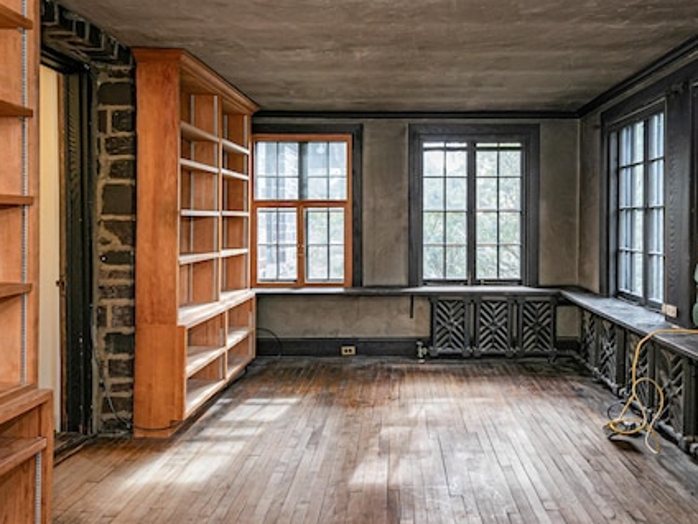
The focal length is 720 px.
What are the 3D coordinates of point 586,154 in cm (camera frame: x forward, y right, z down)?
(781, 263, -119)

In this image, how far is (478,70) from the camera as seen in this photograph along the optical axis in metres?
5.87

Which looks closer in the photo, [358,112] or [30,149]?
[30,149]

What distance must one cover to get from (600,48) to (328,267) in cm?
415

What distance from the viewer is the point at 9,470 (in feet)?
9.79

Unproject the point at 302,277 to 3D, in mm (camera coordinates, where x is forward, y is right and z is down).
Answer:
(8334, -533, 183)

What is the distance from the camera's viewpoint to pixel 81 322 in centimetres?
525

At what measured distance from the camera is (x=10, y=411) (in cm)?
287

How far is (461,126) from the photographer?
26.7 ft

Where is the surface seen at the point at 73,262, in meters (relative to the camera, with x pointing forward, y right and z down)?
(5.25, -1.94, 0.01)

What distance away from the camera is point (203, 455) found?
4.74 meters

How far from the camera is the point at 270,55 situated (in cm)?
550

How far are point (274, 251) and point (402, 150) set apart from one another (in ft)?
6.14

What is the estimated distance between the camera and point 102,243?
17.3ft

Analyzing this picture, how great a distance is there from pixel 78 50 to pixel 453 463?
3656mm

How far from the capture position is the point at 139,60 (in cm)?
523

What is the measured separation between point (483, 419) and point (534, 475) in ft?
4.25

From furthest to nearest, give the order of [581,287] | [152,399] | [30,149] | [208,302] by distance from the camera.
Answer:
1. [581,287]
2. [208,302]
3. [152,399]
4. [30,149]

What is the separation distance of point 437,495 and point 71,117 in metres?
3.57

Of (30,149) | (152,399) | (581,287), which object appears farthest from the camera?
(581,287)

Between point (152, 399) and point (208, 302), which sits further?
point (208, 302)

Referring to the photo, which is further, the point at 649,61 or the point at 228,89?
the point at 228,89

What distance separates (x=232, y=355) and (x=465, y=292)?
2603 mm
